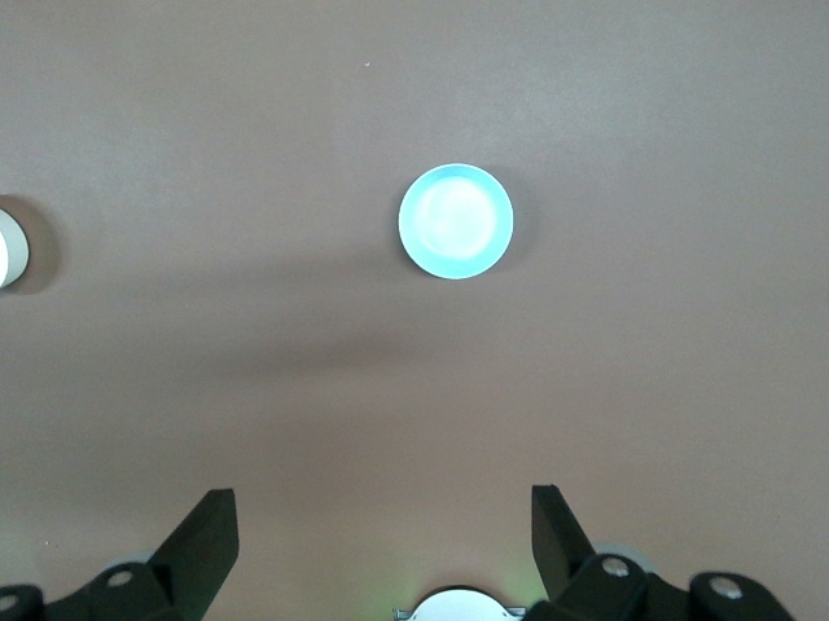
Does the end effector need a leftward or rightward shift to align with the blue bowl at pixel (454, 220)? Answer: right
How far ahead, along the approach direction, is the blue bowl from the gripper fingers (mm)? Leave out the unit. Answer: 413
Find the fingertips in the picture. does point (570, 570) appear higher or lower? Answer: lower
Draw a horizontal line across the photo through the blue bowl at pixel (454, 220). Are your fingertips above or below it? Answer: below
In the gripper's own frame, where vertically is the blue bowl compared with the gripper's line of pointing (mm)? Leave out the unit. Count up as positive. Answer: 116
